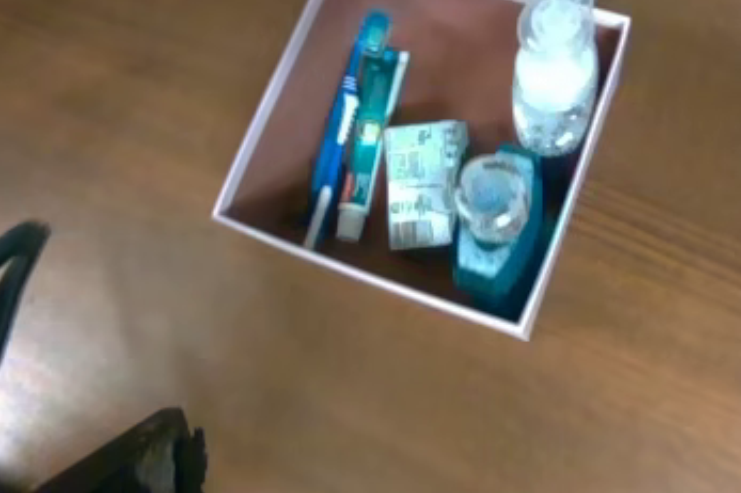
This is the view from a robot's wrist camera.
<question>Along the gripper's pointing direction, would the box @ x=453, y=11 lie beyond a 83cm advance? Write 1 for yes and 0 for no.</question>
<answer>0</answer>
